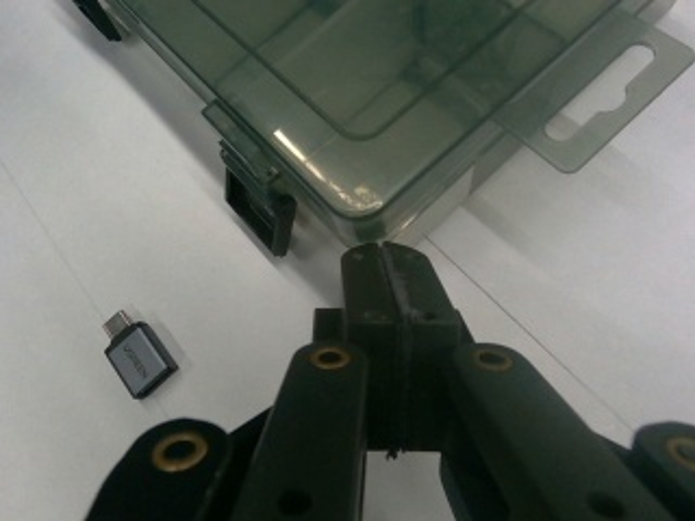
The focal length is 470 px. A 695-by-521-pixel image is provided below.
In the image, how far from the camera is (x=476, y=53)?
10.3 centimetres

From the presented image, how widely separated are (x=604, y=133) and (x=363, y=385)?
0.081 m

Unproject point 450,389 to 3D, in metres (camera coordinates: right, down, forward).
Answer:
(0.015, 0.019, 0.070)

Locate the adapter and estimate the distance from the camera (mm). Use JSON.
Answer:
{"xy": [140, 361], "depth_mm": 137}

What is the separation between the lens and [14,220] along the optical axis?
0.170m

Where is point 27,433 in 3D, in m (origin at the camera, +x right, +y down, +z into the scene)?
(-0.101, 0.054, 0.145)

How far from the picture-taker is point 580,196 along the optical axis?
138 millimetres

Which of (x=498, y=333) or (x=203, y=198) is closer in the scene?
(x=498, y=333)

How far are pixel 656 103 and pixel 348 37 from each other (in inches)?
3.77

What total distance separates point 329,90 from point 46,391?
129mm

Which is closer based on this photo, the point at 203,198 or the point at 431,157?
the point at 431,157

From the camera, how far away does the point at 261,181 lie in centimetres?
11.7

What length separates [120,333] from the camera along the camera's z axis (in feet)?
0.464

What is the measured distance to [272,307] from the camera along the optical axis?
0.144 m

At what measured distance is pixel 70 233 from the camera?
0.539 feet

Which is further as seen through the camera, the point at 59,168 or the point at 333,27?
the point at 59,168

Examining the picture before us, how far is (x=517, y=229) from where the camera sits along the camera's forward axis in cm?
13.8

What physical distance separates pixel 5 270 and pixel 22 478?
71 mm
